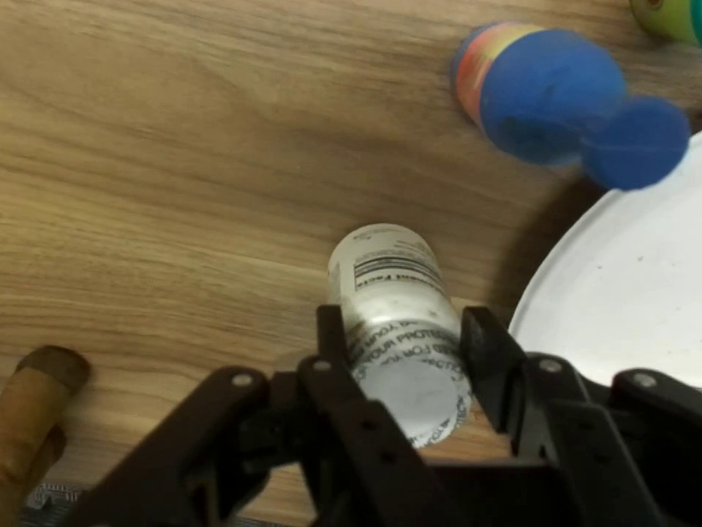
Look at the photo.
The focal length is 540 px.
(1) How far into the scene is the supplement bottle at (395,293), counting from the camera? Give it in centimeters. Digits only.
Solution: 17.4
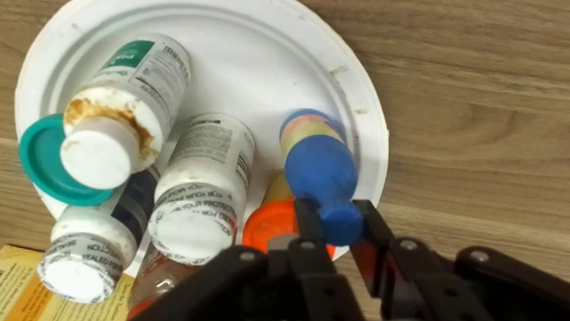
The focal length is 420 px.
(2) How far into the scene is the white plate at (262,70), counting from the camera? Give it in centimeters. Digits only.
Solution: 23.4
